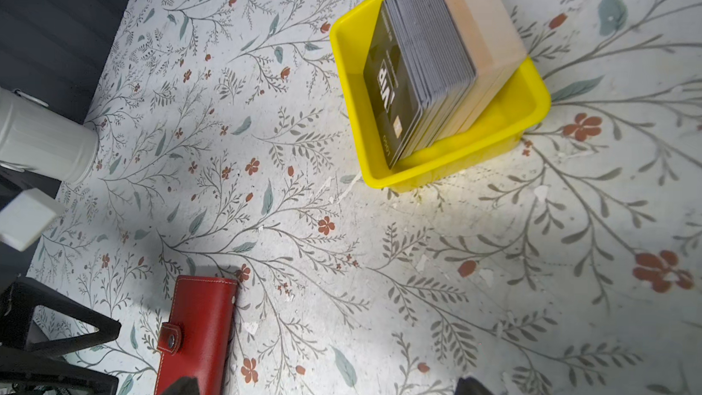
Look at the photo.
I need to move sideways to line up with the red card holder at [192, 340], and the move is 111 millimeters to the left.
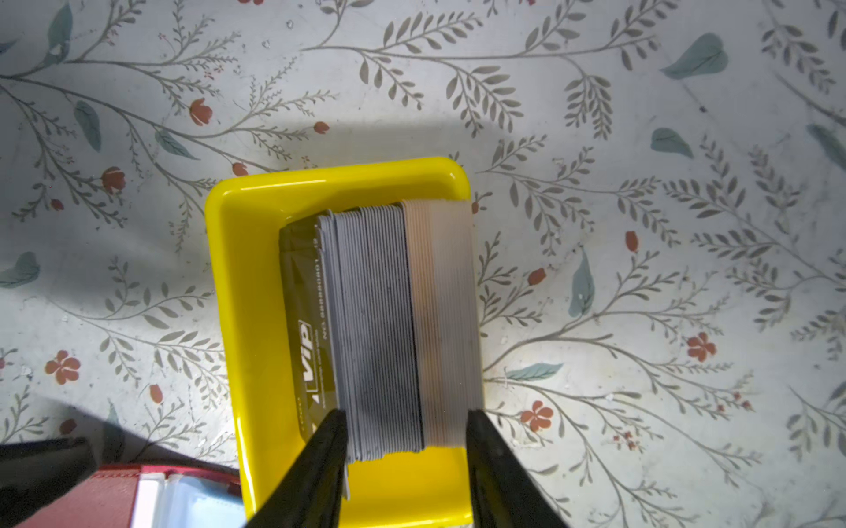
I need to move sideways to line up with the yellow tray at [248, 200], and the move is 58 millimeters to the left.
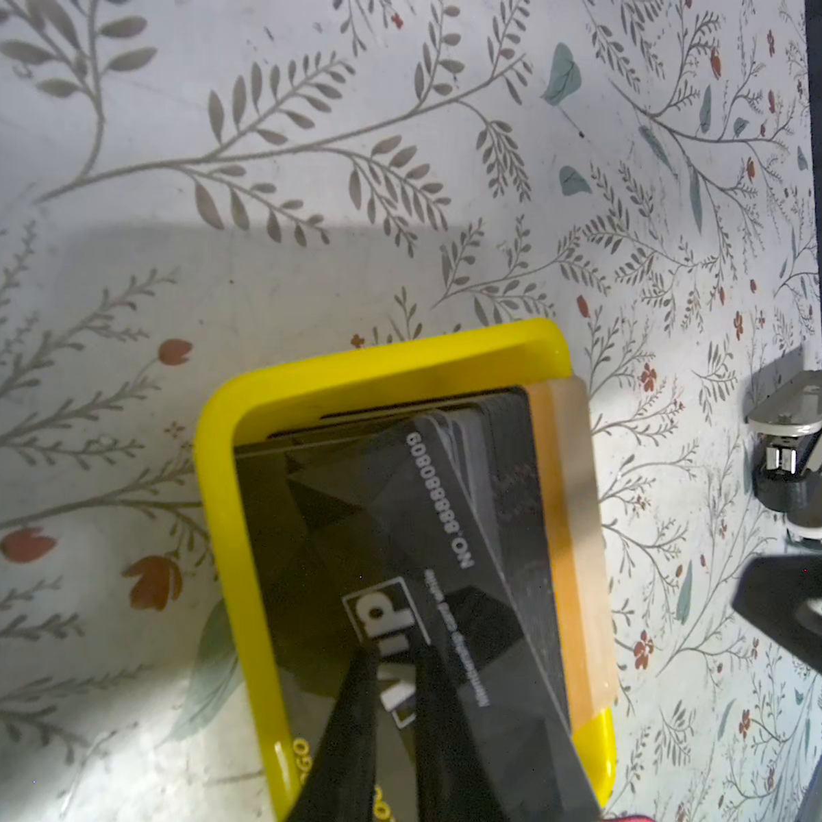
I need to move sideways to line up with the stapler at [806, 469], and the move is 273 millimeters to the right.
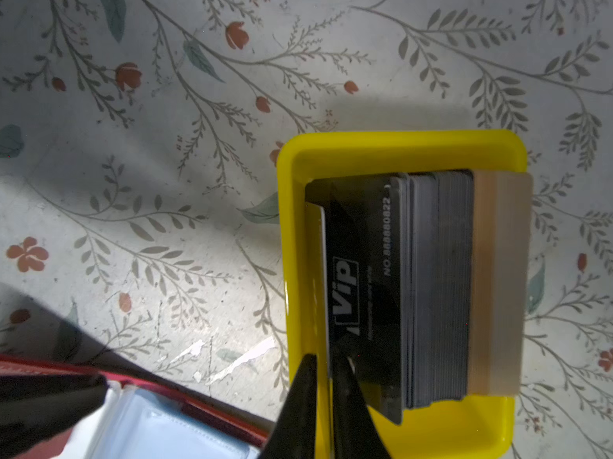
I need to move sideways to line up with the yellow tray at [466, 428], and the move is 64 millimeters to the right.
